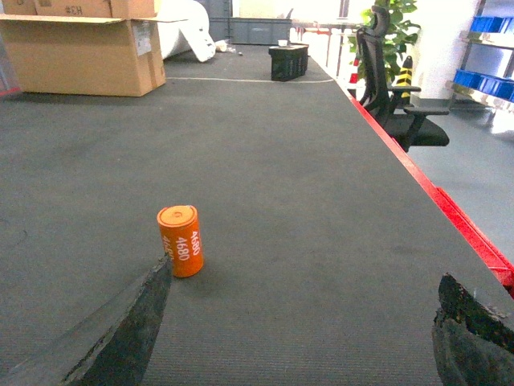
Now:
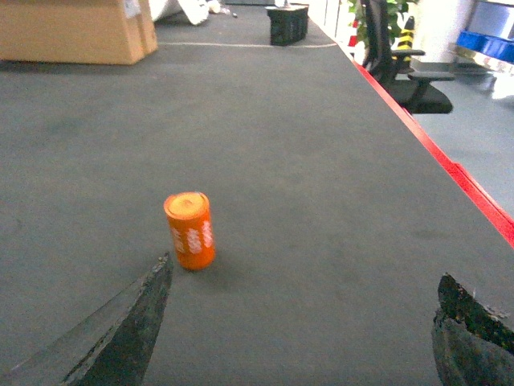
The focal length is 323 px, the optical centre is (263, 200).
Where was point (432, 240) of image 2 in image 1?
[410, 256]
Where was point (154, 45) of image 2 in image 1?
[163, 79]
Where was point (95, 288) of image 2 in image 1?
[89, 292]
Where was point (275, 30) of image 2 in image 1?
[276, 67]
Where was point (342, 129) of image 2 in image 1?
[333, 156]
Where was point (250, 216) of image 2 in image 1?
[239, 231]
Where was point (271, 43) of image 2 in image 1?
[272, 78]
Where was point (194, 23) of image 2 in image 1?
[202, 61]
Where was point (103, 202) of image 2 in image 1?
[103, 216]
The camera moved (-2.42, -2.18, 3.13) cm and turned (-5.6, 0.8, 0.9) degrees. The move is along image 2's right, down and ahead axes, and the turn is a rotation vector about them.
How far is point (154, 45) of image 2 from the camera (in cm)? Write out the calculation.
Match in image 1: (163, 79)
Lens distortion: small
Without the rotation = (163, 79) rotated by (5.6, -0.8, -0.9) degrees = (151, 43)
Shift in x = 151 - 154 = -3 px, too small to triangulate
Estimated depth ≈ 122.3 cm
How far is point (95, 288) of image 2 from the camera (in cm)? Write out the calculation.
Match in image 1: (89, 292)
Lens distortion: small
Without the rotation = (89, 292) rotated by (5.6, -0.8, -0.9) degrees = (88, 262)
Shift in y = 262 - 288 = -26 px
Pixels from centre = 262 - 200 = 62 px
Depth = (focal length × move down - pixels from centre × move ahead) / shift = (323 × (-2.18) - 62 × 3.13) / (-26) = (-704.14 - 194.06) / (-26) = -898.2 / (-26) = 34.5 cm
